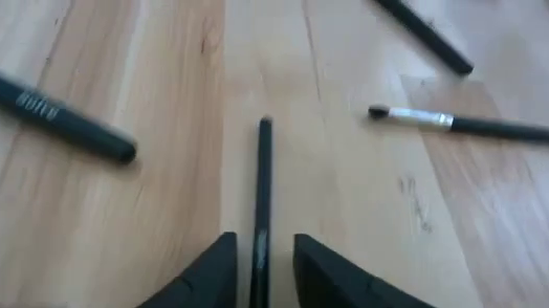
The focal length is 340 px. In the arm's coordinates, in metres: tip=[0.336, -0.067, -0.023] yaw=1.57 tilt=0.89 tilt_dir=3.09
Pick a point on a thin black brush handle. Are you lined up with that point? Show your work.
Thin black brush handle: at (263, 179)
Where the gripper would land if it went straight down: (267, 251)
Gap right in the image ~ -0.001 m
Gap up in the image ~ 0.021 m
Image right, in the arm's axes = (cos(yaw), sin(yaw)) = (cos(1.57), sin(1.57)) = (0.001, 1.000)
Image up, in the arm's axes = (-sin(yaw), cos(yaw)) = (-1.000, 0.001)
Move = gap right * image right + gap up * image up = -0.001 * (0.001, 1.000) + 0.021 * (-1.000, 0.001) = (-0.021, -0.001) m
Goal = tip + move = (0.336, -0.067) + (-0.021, -0.001) = (0.315, -0.068) m
Distance to move = sqrt((-0.021)**2 + (-0.001)**2) = 0.021 m
Lined up (within 0.02 m)? 0.021 >= 0.02, so no
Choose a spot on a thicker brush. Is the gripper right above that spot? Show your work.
Thicker brush: at (44, 110)
Where the gripper would land if it went straight down: (267, 251)
Gap right in the image ~ -0.075 m
Gap up in the image ~ 0.041 m
Image right, in the arm's axes = (cos(yaw), sin(yaw)) = (cos(1.57), sin(1.57)) = (0.001, 1.000)
Image up, in the arm's axes = (-sin(yaw), cos(yaw)) = (-1.000, 0.001)
Move = gap right * image right + gap up * image up = -0.075 * (0.001, 1.000) + 0.041 * (-1.000, 0.001) = (-0.041, -0.075) m
Goal = tip + move = (0.336, -0.067) + (-0.041, -0.075) = (0.295, -0.142) m
Distance to move = sqrt((-0.041)**2 + (-0.075)**2) = 0.085 m
Lined up (within 0.02 m)? 0.085 >= 0.02, so no
